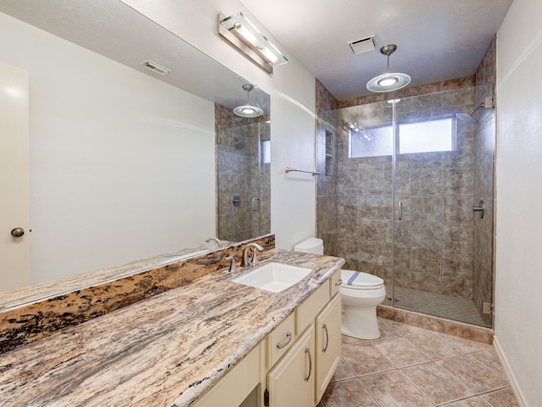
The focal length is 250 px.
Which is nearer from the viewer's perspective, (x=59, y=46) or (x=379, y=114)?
(x=59, y=46)

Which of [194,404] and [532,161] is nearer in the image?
[194,404]

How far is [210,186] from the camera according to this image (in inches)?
58.1

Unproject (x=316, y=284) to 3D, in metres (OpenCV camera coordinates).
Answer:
(0.23, 0.41, 1.28)

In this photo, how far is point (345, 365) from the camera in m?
1.88

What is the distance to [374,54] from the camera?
239 centimetres

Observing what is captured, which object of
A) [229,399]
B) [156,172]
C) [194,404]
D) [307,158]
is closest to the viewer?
[194,404]

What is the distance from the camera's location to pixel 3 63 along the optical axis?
2.42 feet

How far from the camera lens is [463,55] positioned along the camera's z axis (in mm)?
2386

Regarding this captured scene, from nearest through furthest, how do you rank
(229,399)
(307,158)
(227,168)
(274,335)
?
(229,399), (274,335), (227,168), (307,158)

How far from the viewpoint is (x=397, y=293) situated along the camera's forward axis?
2877mm

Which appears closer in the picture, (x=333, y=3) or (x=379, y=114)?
(x=333, y=3)

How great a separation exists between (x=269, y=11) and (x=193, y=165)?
1.32 m

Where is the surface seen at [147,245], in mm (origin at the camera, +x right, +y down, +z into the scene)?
(-561, 190, 1164)

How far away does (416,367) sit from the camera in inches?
72.3

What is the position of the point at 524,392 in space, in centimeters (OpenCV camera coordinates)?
(147, 109, 144)

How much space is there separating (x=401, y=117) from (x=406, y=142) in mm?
298

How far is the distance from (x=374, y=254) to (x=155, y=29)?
3.13m

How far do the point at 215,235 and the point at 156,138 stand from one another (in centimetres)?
64

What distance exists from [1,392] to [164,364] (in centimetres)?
35

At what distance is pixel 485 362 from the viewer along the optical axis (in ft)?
6.11

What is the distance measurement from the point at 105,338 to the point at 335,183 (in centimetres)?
302

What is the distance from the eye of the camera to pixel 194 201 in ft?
4.54
